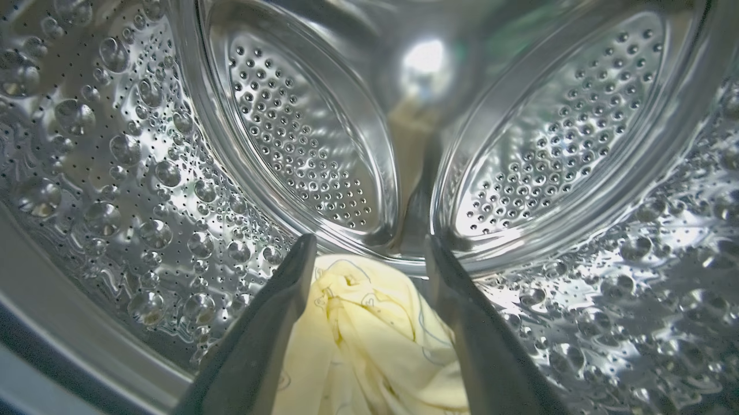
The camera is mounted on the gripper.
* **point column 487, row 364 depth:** 2.3 inches
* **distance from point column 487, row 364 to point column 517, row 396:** 0.3 inches
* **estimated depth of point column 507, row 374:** 2.2 inches
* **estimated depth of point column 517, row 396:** 2.1 inches
